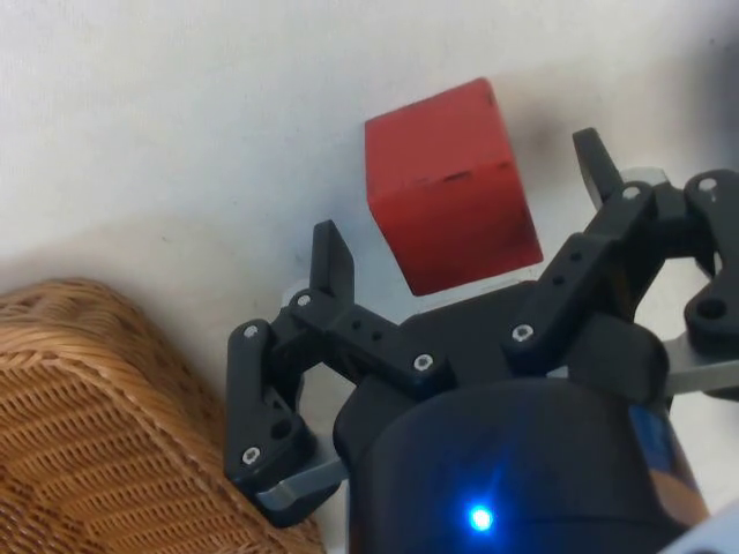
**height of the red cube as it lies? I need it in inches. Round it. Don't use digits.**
two inches

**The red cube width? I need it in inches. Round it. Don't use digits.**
two inches

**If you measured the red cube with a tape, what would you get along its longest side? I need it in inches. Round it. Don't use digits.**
three inches

